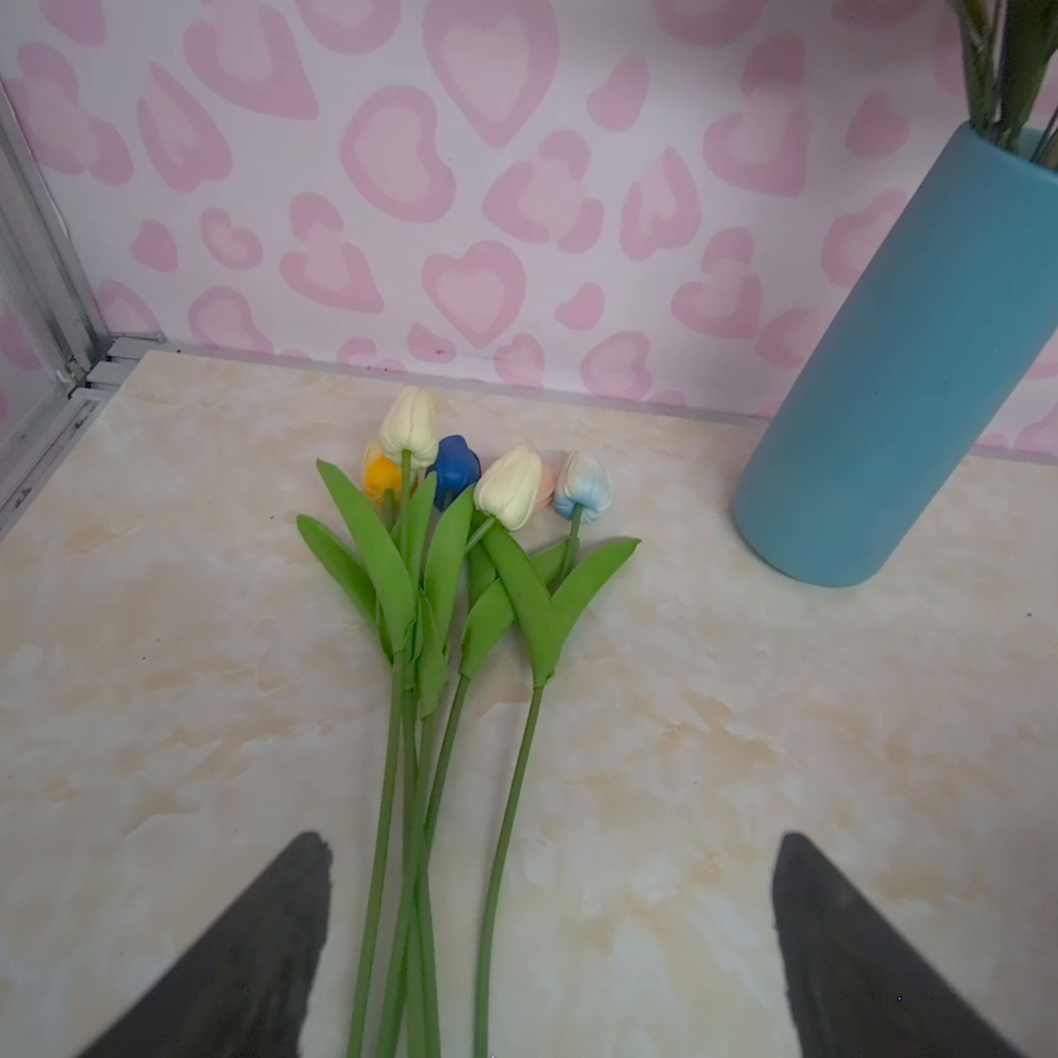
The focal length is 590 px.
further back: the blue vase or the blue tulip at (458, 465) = blue tulip
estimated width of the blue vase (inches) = 3.3
